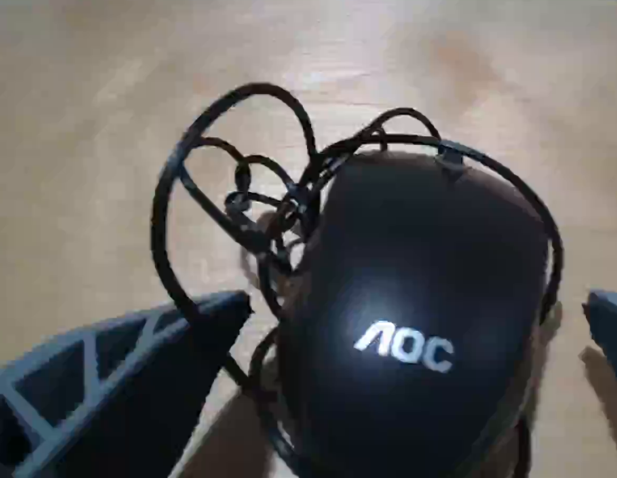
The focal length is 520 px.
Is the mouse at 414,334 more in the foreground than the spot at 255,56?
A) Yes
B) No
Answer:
A
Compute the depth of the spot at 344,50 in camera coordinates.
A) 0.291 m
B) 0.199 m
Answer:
A
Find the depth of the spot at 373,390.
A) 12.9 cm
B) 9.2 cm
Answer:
B
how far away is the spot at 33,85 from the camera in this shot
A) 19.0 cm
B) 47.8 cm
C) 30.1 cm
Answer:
C
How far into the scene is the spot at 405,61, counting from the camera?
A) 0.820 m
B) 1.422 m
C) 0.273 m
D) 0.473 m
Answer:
C
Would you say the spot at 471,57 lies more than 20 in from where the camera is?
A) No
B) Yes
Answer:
A
